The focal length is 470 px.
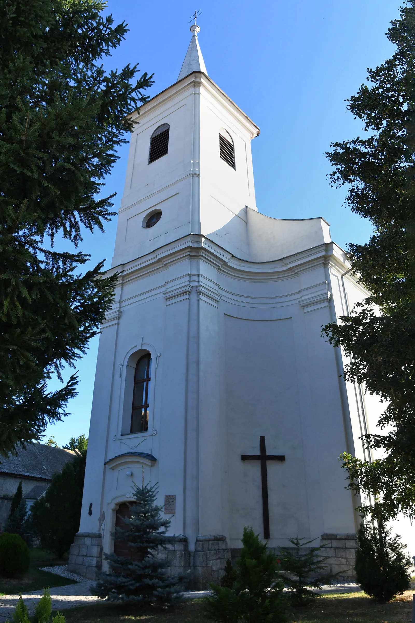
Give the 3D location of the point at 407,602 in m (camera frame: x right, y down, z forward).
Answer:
(3.64, 5.30, 8.57)

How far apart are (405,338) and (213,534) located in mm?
7224

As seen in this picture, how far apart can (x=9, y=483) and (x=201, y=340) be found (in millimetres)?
15466

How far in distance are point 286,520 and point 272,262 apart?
781 centimetres

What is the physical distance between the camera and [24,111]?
18.3 feet

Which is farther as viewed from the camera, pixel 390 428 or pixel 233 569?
pixel 390 428

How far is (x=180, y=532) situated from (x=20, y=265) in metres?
8.10

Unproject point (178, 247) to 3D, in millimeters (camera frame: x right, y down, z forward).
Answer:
(-924, -2016, 14750)

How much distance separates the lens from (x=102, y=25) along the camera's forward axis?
8.66m

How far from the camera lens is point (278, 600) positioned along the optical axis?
5793 millimetres

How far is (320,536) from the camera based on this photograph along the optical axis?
460 inches

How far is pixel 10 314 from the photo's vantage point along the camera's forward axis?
5.80 m

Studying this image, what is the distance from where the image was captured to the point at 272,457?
13.0m

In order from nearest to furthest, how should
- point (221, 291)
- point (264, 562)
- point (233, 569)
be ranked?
point (264, 562)
point (233, 569)
point (221, 291)

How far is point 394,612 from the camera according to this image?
25.0 feet

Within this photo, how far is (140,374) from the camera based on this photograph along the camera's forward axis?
1495cm

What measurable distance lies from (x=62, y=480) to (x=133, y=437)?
145 inches

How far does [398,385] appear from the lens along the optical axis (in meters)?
7.20

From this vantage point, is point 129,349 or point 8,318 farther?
point 129,349

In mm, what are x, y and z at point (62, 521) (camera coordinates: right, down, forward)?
(-4573, 6636, 14828)

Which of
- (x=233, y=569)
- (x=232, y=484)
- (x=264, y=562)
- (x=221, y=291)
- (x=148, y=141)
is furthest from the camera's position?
(x=148, y=141)

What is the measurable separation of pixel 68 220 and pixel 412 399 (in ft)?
19.3
